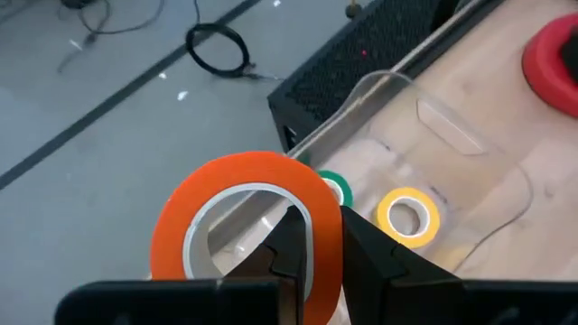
**Which is more close to camera, point x=214, y=275 or point x=340, y=139?**
It looks like point x=214, y=275 is nearer.

**Which is more close to camera, point x=111, y=51 or point x=433, y=91?**
It looks like point x=433, y=91 is nearer.

**Which is more close to camera, point x=544, y=51 or point x=210, y=124?**
It looks like point x=544, y=51 is nearer.

**depth from camera for point x=21, y=171
I need it in inches.**
About 54.6 inches from the camera.

**Say how far point x=111, y=51 is from point x=433, y=91. I need it in inches.**
Roughly 69.1 inches.

**Distance between point x=340, y=139 and point x=21, y=171 please
I need it in inches.**
It comes to 67.0 inches.

